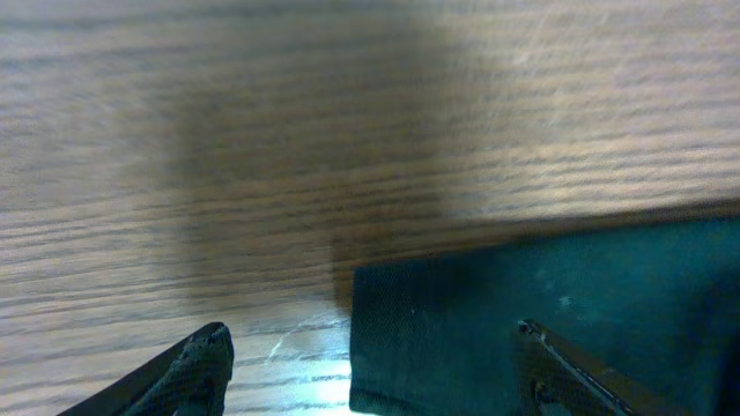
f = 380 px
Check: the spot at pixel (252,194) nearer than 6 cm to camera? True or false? False.
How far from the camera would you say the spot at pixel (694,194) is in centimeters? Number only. 13.9
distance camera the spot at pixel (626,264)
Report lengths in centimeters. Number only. 13.7
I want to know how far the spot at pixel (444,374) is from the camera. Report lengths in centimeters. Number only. 13.6
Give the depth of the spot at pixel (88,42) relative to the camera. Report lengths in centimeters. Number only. 13.0
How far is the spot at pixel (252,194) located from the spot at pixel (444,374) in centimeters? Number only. 9.5
